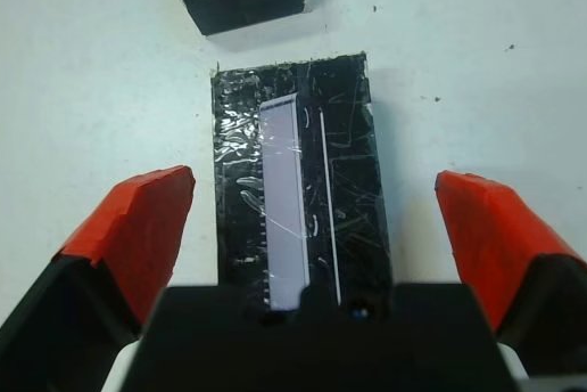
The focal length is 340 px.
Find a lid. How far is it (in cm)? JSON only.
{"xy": [299, 185], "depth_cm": 10.8}
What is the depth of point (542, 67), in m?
0.13
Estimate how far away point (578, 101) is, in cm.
13.1
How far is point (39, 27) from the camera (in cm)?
15.9
